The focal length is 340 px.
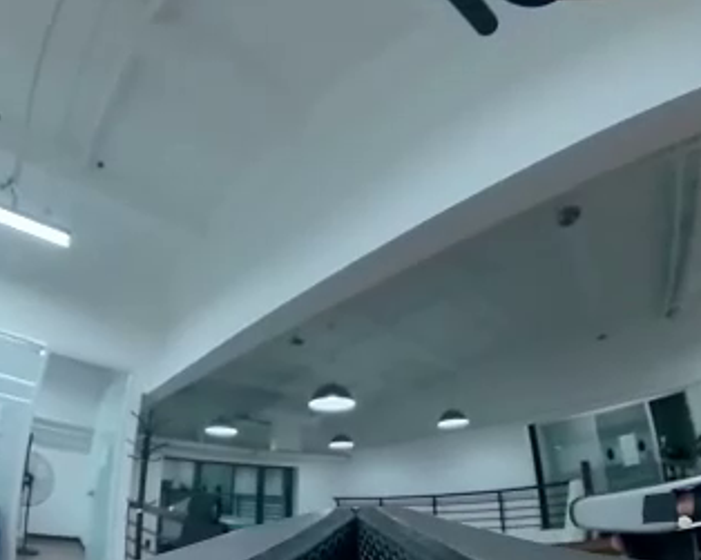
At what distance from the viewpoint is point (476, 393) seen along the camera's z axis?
640.5cm

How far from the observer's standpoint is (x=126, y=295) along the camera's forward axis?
11.797 ft

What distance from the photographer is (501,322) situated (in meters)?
4.897

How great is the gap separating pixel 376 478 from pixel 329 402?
456.2 centimetres

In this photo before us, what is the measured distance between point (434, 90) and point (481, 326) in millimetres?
3946

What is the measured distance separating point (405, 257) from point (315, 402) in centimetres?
280.3

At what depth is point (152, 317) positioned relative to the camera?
3730 mm

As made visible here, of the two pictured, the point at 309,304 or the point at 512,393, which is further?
the point at 512,393

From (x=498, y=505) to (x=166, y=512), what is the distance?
6297 millimetres

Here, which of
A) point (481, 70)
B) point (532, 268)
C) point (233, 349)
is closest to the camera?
point (481, 70)

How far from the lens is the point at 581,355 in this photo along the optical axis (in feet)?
18.277

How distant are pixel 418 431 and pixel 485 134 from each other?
21.892 ft

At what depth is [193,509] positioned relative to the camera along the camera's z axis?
157.7cm

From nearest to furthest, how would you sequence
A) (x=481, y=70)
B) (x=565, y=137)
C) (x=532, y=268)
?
(x=565, y=137), (x=481, y=70), (x=532, y=268)

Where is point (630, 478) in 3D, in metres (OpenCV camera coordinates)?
(5.921, 3.854, 5.023)

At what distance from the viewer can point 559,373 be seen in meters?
5.767

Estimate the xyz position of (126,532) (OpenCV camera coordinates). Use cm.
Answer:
(-220.2, 233.2, 230.8)

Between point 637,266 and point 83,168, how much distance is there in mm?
6439

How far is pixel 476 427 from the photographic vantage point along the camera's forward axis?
6642mm

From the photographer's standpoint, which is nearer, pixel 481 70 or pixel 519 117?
pixel 519 117

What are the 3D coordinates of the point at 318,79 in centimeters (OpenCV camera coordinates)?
(-24.2, -155.7, 249.3)

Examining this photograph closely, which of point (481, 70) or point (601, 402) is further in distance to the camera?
point (601, 402)

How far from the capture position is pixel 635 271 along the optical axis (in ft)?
12.544
